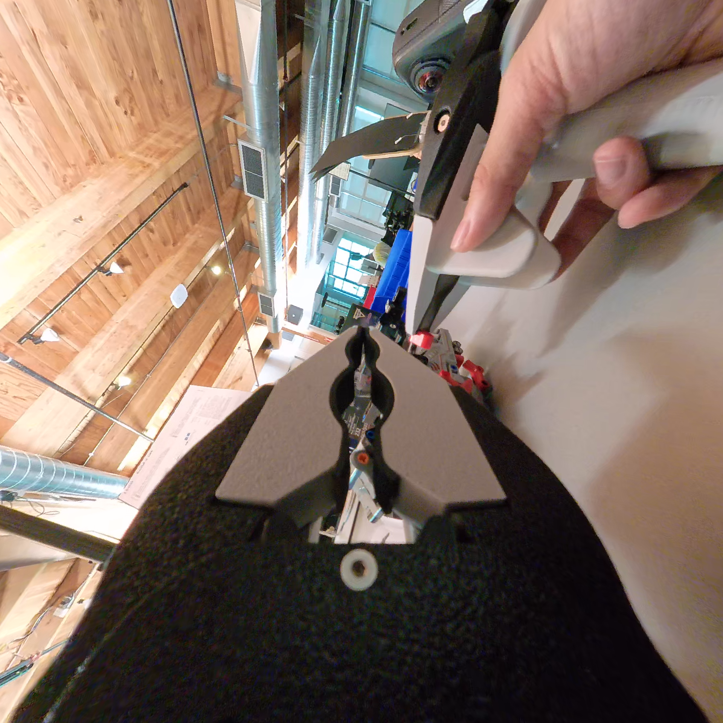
**Question:** Are the camera and the point at (8, 254) separated by more than 1 m? Answer yes or no.
**Answer:** yes

**Question:** What's the range from the camera to the point at (23, 271)? Report lengths in meters. Reply in plain English.
**Answer:** Its depth is about 2.11 m.

**Question:** How far back from the lens is the point at (127, 101)? Report lengths in meters. Reply in plain English.
**Answer:** Roughly 2.69 m from the viewpoint.

